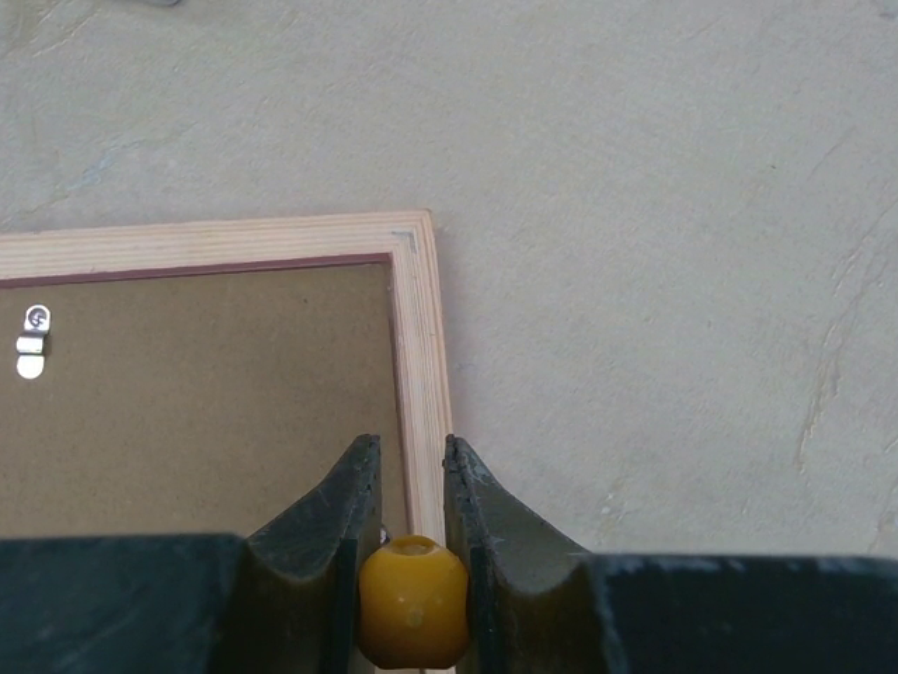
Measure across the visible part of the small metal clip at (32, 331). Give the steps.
True size ≈ 2.5 cm
Edges: (26, 378), (37, 304)
Size in the image = sqrt((37 - 26)^2 + (378 - 304)^2) = 75 px
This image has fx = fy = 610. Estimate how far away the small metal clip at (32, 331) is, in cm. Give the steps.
Depth = focal length * true size / size in the image = 610 * 2.5 / 75 = 20.3 cm
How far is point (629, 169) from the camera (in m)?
0.236
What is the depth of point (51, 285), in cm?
20.3
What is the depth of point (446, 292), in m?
0.223
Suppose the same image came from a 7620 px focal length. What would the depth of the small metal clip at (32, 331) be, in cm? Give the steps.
Depth = focal length * true size / size in the image = 7620 * 2.5 / 75 = 254.0 cm
